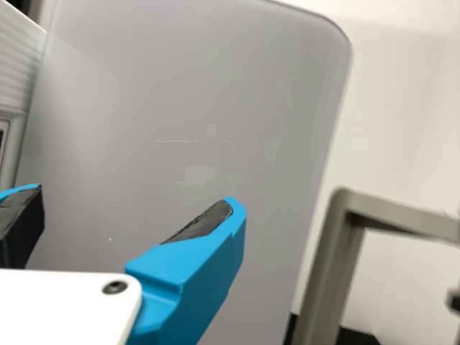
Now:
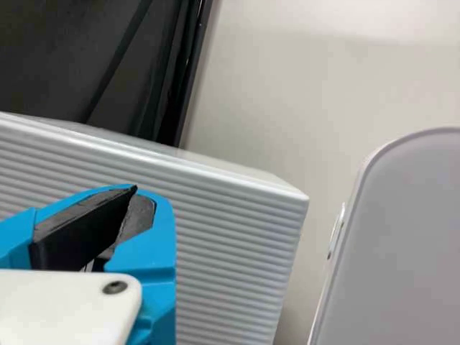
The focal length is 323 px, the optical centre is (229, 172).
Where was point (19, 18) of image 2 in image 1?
out of view
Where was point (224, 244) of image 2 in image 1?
out of view
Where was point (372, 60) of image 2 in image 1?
out of view
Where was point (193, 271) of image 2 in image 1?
out of view
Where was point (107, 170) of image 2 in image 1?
out of view
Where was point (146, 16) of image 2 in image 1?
out of view
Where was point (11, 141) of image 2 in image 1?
out of view
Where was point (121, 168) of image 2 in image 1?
out of view
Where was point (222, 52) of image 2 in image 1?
out of view
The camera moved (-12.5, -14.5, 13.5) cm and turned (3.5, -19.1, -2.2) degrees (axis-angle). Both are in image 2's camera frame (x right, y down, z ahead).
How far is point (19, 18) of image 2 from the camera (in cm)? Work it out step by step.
Match in image 1: out of view, so can't triangulate
Estimated depth ≈ 43.3 cm
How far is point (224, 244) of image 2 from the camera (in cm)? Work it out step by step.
Match in image 1: out of view, so can't triangulate
Estimated depth ≈ 30.7 cm
